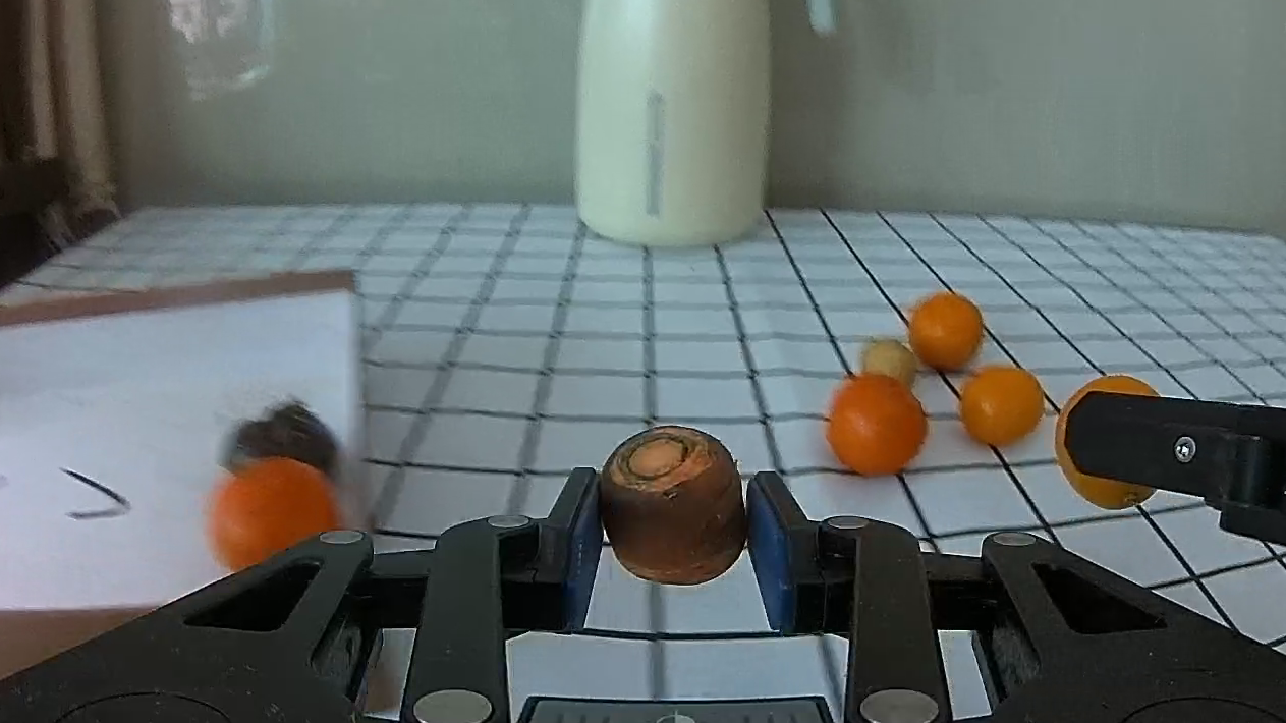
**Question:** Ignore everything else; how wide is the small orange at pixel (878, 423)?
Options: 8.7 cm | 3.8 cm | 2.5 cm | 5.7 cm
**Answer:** 3.8 cm

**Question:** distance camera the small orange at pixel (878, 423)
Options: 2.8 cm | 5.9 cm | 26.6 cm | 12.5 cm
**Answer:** 26.6 cm

